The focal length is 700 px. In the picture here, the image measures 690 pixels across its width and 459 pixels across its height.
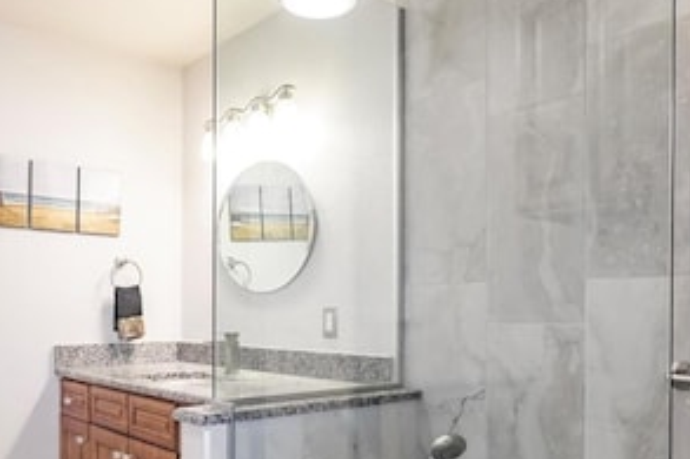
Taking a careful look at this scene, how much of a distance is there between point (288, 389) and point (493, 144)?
3.03 feet

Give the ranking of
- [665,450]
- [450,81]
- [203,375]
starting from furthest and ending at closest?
1. [203,375]
2. [450,81]
3. [665,450]

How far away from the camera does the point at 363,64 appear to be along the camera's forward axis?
2.38m

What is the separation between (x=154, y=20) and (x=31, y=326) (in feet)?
4.81

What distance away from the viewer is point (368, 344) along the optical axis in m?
2.25

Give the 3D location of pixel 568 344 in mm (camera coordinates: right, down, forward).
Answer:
(571, 305, 1820)

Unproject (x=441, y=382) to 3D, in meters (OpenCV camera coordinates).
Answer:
(0.28, 0.46, 2.06)

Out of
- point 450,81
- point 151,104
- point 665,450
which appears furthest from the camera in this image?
point 151,104

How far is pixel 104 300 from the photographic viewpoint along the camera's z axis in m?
3.33

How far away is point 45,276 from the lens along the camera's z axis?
10.4ft

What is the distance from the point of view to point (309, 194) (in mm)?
2486

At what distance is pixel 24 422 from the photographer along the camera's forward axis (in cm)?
302

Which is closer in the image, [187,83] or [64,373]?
[64,373]

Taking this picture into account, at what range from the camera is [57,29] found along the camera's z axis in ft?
10.7

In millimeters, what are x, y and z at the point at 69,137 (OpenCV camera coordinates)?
(-1300, -418, 3300)

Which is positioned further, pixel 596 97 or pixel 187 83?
pixel 187 83

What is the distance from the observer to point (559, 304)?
6.07 feet

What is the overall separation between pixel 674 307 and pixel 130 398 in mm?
1838

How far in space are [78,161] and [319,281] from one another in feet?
5.09

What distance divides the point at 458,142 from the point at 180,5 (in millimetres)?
1505

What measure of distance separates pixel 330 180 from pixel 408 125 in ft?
1.08

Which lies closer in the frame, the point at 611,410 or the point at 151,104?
the point at 611,410

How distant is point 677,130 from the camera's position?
172 cm
